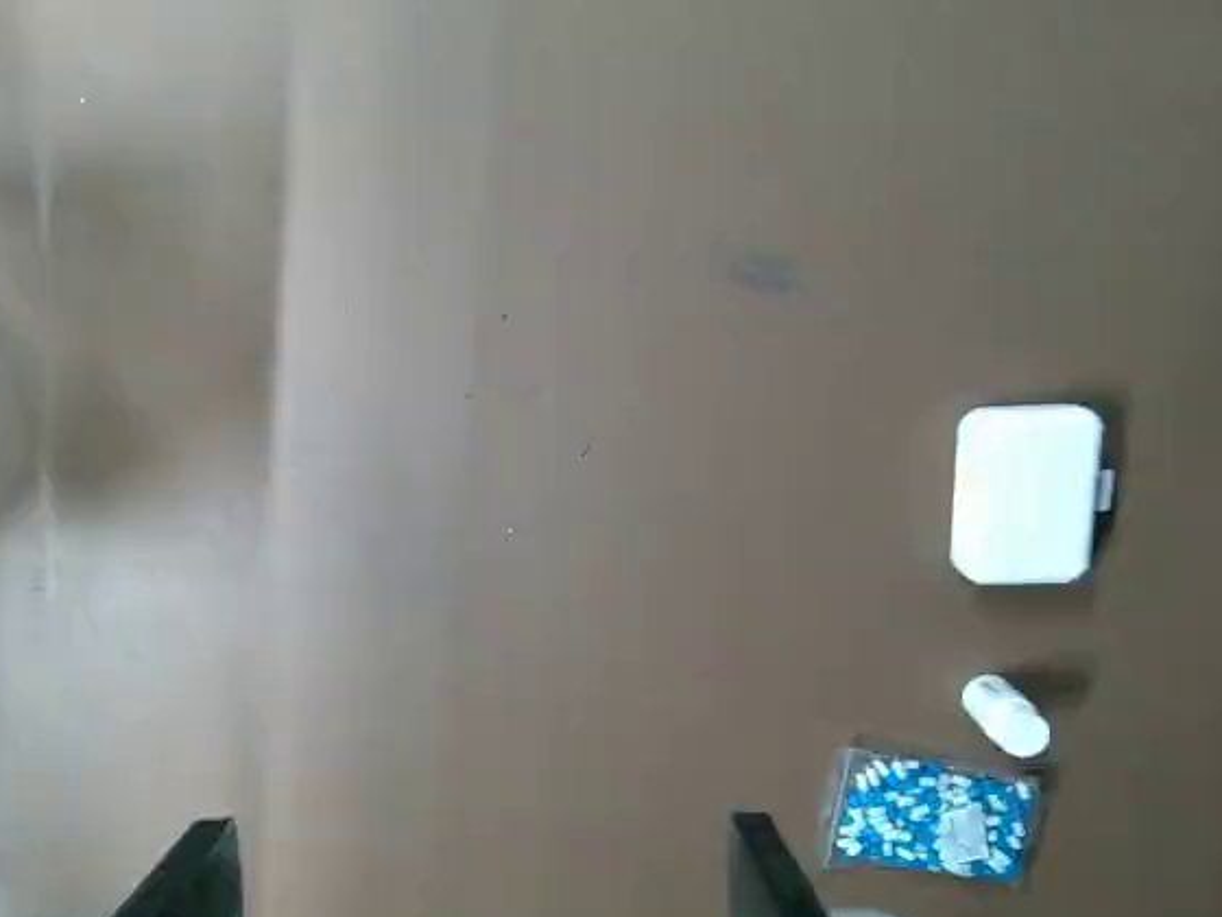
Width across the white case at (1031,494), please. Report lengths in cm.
10.2
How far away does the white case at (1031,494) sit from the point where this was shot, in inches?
20.0
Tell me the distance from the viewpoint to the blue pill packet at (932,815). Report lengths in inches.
23.1
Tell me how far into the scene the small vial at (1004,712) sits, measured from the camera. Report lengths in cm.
53.5
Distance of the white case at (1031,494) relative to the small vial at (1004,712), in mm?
141
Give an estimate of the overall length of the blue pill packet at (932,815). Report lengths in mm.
144
